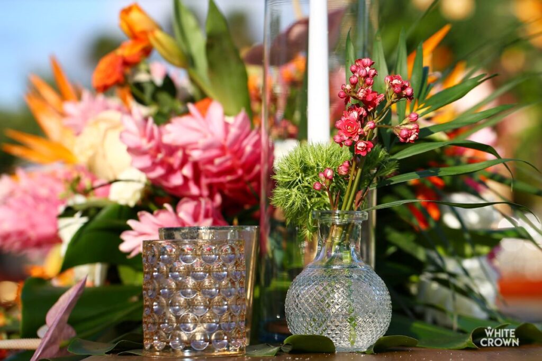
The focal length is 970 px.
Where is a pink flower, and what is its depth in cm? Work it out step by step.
Position in the image: (171, 219)
Opposite edges: (120, 238), (219, 204)
Size in the image = √((219 - 120)² + (238 - 204)²) = 105 px
Actual size ≈ 9.0 cm
Distance = focal length × actual size / size in the image = 970 × 9.0 / 105 = 83.1 cm
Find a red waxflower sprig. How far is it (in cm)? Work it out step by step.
Position in the image: (366, 125)
Opposite edges: (335, 209), (387, 75)
Size in the image = √((387 - 335)² + (209 - 75)²) = 144 px
Actual size ≈ 10.1 cm
Distance = focal length × actual size / size in the image = 970 × 10.1 / 144 = 68.0 cm
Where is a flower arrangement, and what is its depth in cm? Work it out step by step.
Position in the image: (358, 147)
Opposite edges: (291, 219), (402, 79)
Size in the image = √((402 - 291)² + (219 - 79)²) = 179 px
Actual size ≈ 12.9 cm
Distance = focal length × actual size / size in the image = 970 × 12.9 / 179 = 69.9 cm
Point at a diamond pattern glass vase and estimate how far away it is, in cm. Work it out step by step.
Position in the image: (340, 288)
Opposite edges: (334, 211), (343, 351)
Size in the image = √((343 - 334)² + (351 - 211)²) = 140 px
Actual size ≈ 10.0 cm
Distance = focal length × actual size / size in the image = 970 × 10.0 / 140 = 69.3 cm
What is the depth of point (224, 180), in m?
0.875
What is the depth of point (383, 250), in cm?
96.6
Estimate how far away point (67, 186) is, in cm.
105.4
